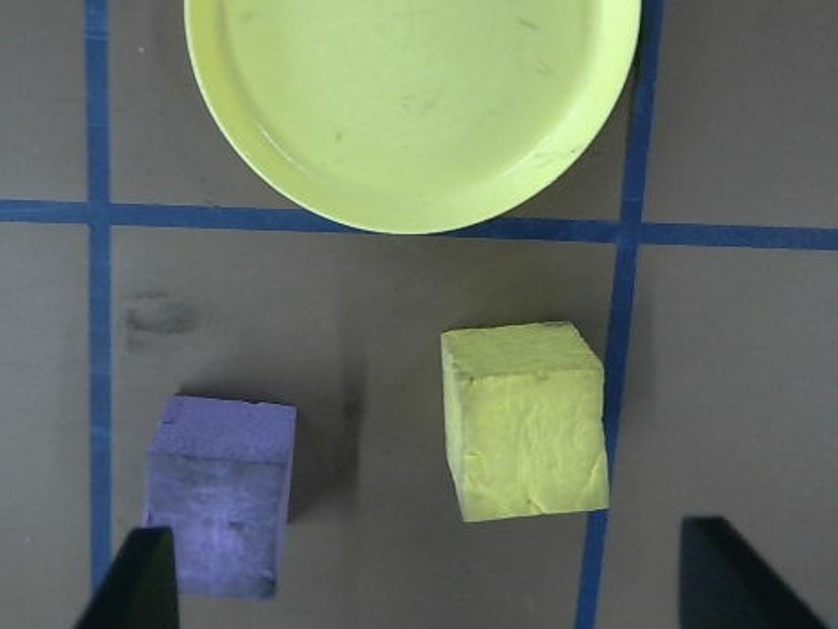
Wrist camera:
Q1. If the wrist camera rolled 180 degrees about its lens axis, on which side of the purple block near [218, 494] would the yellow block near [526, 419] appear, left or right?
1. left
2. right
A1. 1

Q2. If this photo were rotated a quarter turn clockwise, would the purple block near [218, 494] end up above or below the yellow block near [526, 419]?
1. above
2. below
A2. 1

